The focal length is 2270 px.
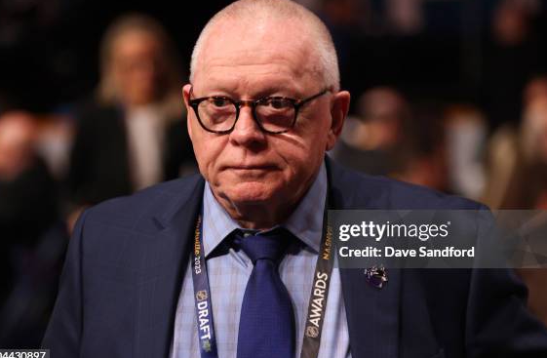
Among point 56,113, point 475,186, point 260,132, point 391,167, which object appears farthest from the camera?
point 56,113

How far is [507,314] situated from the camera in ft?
16.6

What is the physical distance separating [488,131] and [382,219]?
8625mm

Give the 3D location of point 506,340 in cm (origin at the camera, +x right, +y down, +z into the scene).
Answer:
(52, 36, 502)

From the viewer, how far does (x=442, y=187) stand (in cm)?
1012

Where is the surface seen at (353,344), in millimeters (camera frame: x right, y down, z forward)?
(171, 354, 4837)

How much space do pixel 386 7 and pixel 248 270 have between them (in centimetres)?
1107

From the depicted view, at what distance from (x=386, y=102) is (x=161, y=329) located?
6.79m

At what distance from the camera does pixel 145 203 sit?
5563 millimetres

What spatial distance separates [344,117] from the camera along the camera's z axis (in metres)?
5.37

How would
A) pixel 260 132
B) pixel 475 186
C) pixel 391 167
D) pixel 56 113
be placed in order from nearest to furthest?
pixel 260 132 → pixel 391 167 → pixel 475 186 → pixel 56 113

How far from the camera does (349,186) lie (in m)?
5.46

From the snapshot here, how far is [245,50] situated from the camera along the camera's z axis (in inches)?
192

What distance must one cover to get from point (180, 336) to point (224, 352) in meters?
0.11

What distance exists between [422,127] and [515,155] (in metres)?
0.80

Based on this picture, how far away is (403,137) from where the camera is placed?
10195mm

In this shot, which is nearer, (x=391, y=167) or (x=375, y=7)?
(x=391, y=167)

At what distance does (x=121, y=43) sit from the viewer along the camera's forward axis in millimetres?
10936

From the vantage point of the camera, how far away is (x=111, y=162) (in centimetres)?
1078

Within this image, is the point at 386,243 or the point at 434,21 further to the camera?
the point at 434,21

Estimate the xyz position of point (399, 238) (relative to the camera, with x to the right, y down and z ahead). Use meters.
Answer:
(0.29, 0.14, 5.28)

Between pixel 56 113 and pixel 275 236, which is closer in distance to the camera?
pixel 275 236

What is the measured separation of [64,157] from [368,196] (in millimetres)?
9025
